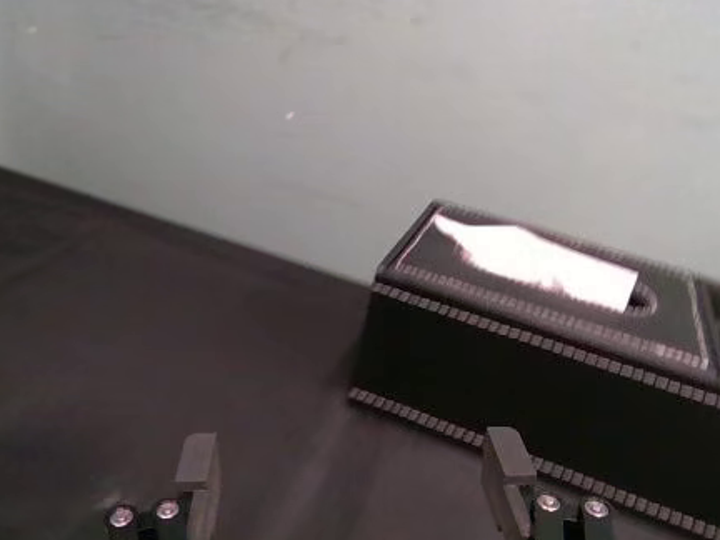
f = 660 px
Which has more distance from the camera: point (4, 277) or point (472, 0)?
point (472, 0)

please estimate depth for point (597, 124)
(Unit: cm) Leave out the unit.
67.4

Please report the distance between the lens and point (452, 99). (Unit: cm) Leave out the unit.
71.1

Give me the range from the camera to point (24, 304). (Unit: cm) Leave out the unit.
42.7

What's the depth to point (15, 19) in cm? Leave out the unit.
85.9

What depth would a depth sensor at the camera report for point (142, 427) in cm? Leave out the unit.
35.3

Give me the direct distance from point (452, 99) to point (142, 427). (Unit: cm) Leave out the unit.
49.9

